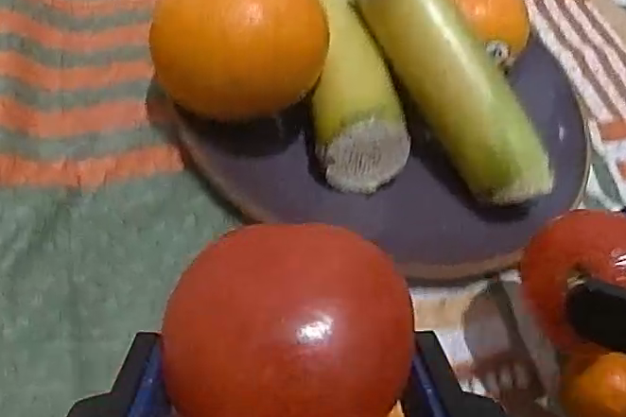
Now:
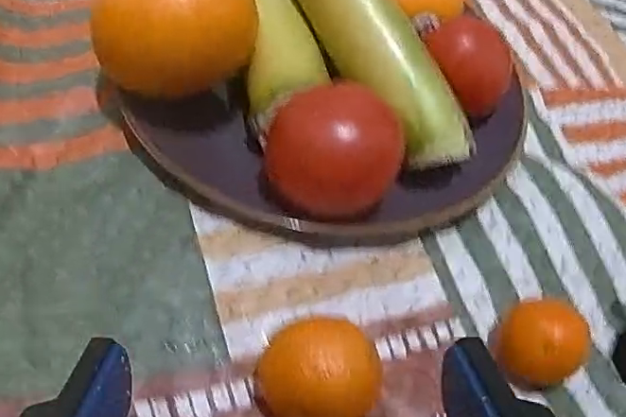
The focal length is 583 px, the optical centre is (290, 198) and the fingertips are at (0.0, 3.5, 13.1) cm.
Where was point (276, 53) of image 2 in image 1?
[345, 75]
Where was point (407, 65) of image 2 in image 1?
[488, 96]
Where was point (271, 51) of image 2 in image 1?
[340, 73]
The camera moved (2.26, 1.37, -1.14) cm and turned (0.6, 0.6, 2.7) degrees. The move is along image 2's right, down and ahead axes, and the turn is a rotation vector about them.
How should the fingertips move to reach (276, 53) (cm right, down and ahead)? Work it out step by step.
Same point in image 1: (345, 75)
Lens distortion: small
Without the rotation = (345, 75) rotated by (-0.6, -0.6, -2.7) degrees = (333, 79)
Shift in x = 333 - 276 = 57 px
Pixels from centre = 333 - 290 = 43 px
Depth = (focal length × move right - pixels from centre × move ahead) / shift = (583 × 2.26 - 43 × (-1.14)) / 57 = (1317.58 - (-49.02)) / 57 = 1366.6 / 57 = 24.0 cm
Right of the camera = (x - centre x) × depth / focal length = (276 - 290) × 24.0 / 583 = -0.6 cm
Down from the camera = (y - centre y) × depth / focal length = (53 - 198) × 24.0 / 583 = -6.0 cm
Offset = (right, down, depth) - fingertips = (-0.6, -6.0, 24.0) - (0.0, 3.5, 13.1) = (-0.6, -9.5, 10.9) cm
Between the fingers? no
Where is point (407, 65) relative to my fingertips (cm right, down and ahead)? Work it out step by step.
Same point in image 1: (488, 96)
Lens distortion: too large to triangulate
Depth ≈ 22.3 cm
Right of the camera ≈ 4.6 cm
Down from the camera ≈ -5.3 cm
Offset = (right, down, depth) - fingertips = (4.6, -5.3, 22.3) - (0.0, 3.5, 13.1) = (4.6, -8.8, 9.2) cm
Between the fingers? no
